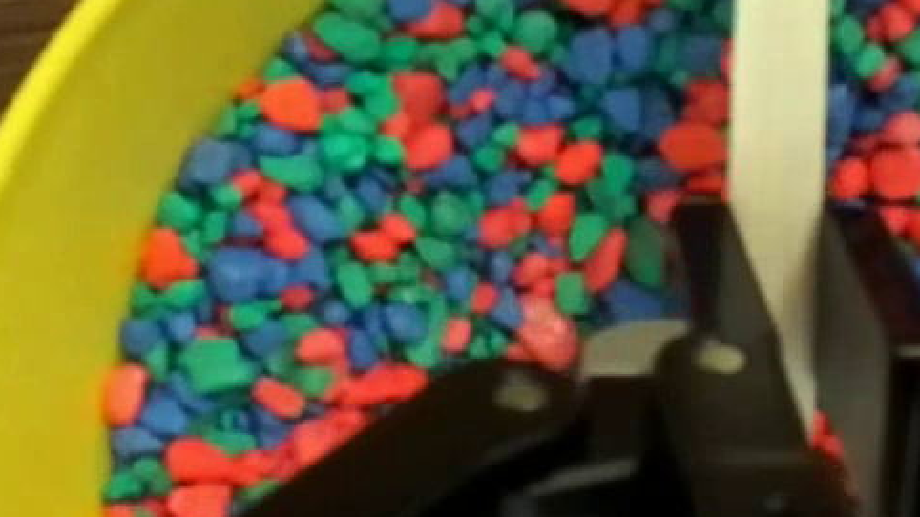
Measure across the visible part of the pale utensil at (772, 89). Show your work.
Actual size: about 1.1 cm
Endpoints: (731, 88), (826, 91)
Size in the image = sqrt((826 - 731)^2 + (91 - 88)^2) = 95 px
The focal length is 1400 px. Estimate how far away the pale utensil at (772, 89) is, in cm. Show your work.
Depth = focal length * actual size / size in the image = 1400 * 1.1 / 95 = 16.2 cm
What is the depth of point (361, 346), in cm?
17.8
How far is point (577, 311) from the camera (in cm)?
18.5
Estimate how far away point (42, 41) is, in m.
0.207
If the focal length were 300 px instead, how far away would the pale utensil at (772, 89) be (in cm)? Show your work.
Depth = focal length * actual size / size in the image = 300 * 1.1 / 95 = 3.5 cm
